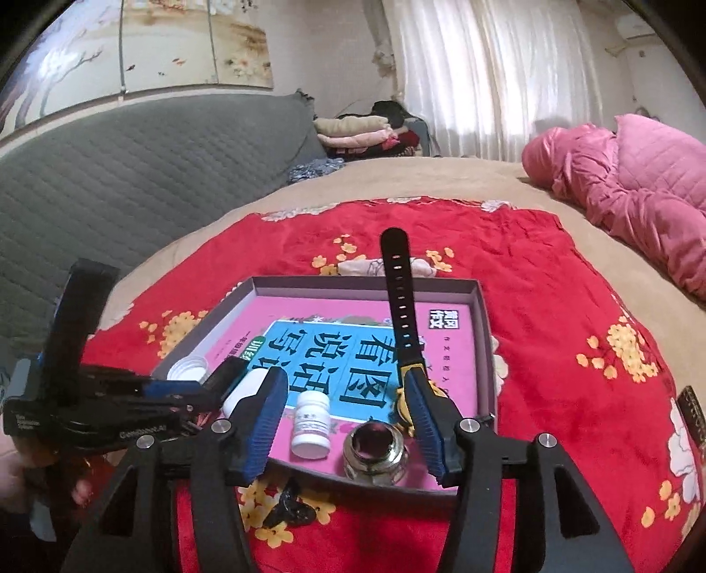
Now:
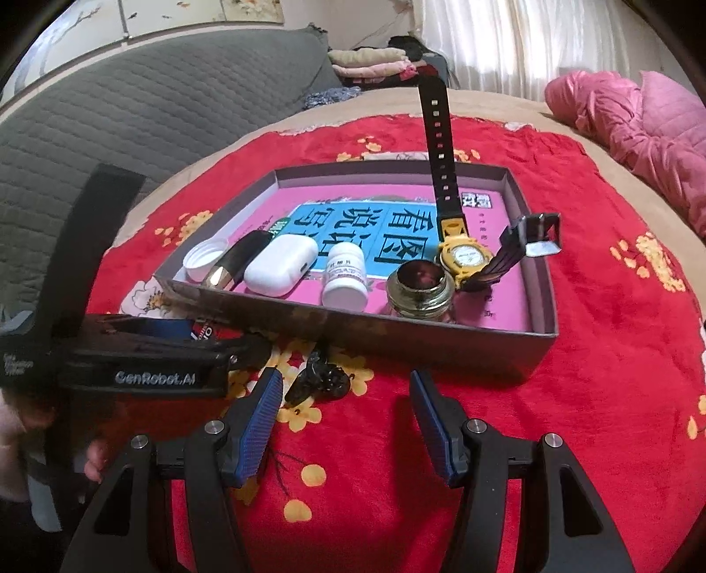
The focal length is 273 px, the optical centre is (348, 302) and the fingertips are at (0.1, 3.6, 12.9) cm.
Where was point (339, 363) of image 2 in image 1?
[306, 498]
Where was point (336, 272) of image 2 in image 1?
[302, 426]
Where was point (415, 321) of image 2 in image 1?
[366, 485]
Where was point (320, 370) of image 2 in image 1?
[290, 506]
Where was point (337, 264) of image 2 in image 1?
[304, 417]
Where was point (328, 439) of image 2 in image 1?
[300, 558]
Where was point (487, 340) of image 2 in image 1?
[432, 499]
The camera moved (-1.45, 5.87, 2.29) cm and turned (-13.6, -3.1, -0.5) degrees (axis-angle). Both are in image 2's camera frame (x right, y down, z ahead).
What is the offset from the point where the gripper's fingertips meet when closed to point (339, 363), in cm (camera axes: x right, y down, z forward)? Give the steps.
Same point in image 1: (306, 498)
Lens distortion: too large to triangulate
Depth by eye: about 15.5 cm
Right of the camera = (x - centre x) * depth / focal length = (339 - 348) * 15.5 / 273 = -0.5 cm
Down from the camera = (y - centre y) * depth / focal length = (363 - 302) * 15.5 / 273 = 3.5 cm
Offset = (right, down, depth) - fingertips = (-0.5, 3.5, 15.5) - (0.1, 3.6, 12.9) = (-0.6, -0.1, 2.6) cm
Between the fingers? no
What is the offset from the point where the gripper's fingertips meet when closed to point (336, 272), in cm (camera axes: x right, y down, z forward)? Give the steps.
Same point in image 1: (302, 426)
Lens distortion: too large to triangulate
Depth by eye: about 15.9 cm
Right of the camera = (x - centre x) * depth / focal length = (336 - 348) * 15.9 / 273 = -0.7 cm
Down from the camera = (y - centre y) * depth / focal length = (272 - 302) * 15.9 / 273 = -1.7 cm
Offset = (right, down, depth) - fingertips = (-0.7, -1.7, 15.9) - (0.1, 3.6, 12.9) = (-0.8, -5.3, 3.0) cm
Between the fingers? no
